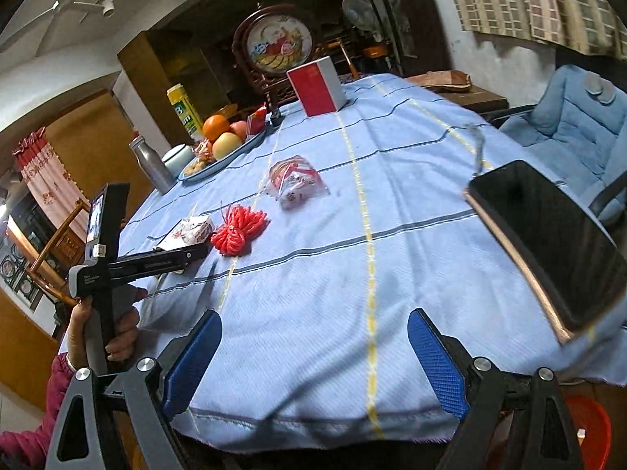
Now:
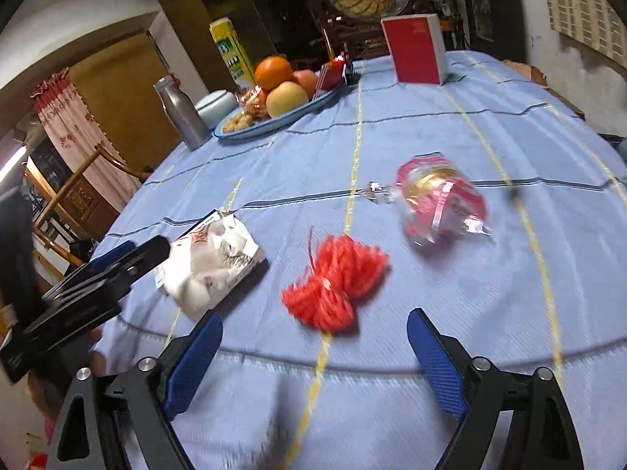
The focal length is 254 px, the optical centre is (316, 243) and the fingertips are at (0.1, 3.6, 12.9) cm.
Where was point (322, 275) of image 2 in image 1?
[228, 223]
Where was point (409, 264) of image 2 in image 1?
[279, 216]
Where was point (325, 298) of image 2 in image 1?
[229, 232]
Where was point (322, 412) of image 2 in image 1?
[230, 291]
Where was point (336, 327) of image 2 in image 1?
[237, 247]
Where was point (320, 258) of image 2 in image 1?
[228, 216]
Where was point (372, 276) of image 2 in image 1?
[256, 223]
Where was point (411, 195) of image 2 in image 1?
[273, 179]
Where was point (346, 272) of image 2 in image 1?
[239, 219]
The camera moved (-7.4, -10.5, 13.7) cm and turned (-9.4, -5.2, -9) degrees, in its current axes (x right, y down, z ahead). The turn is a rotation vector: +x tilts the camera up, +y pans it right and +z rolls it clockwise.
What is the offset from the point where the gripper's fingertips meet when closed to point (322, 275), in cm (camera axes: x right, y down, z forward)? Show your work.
Match in image 1: (228, 223)
Lens distortion: small
With the camera's turn undone = (228, 223) rotated by (9.4, 5.2, 9) degrees = (258, 169)
Shift in y = 169 − 275 = -106 px
Pixels from centre = 169 − 243 = -74 px
Depth = (focal length × move down − pixels from centre × move ahead) / shift = (254 × (-10.5) − (-74) × 13.7) / (-106) = (-2667 − (-1013.8)) / (-106) = -1653.2 / (-106) = 15.6 cm
Right of the camera = (x − centre x) × depth / focal length = (322 − 316) × 15.6 / 254 = 0.4 cm
Down from the camera = (y − centre y) × depth / focal length = (275 − 243) × 15.6 / 254 = 2.0 cm
From the fingertips = (right, down, depth) − fingertips = (0.4, 2.0, 15.6) − (0.1, 3.6, 12.9) = (0.3, -1.6, 2.7) cm
Between the fingers? no
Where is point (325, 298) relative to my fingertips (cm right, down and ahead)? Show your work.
Match in image 1: (229, 232)
Lens distortion: small
With the camera's turn undone = (229, 232) rotated by (9.4, 5.2, 9) degrees = (258, 179)
Shift in y = 179 − 298 = -119 px
Pixels from centre = 179 − 243 = -64 px
Depth = (focal length × move down − pixels from centre × move ahead) / shift = (254 × (-10.5) − (-64) × 13.7) / (-119) = (-2667 − (-876.8)) / (-119) = -1790.2 / (-119) = 15.0 cm
Right of the camera = (x − centre x) × depth / focal length = (325 − 316) × 15.0 / 254 = 0.5 cm
Down from the camera = (y − centre y) × depth / focal length = (298 − 243) × 15.0 / 254 = 3.2 cm
From the fingertips = (right, down, depth) − fingertips = (0.5, 3.2, 15.0) − (0.1, 3.6, 12.9) = (0.4, -0.4, 2.1) cm
Between the fingers? no
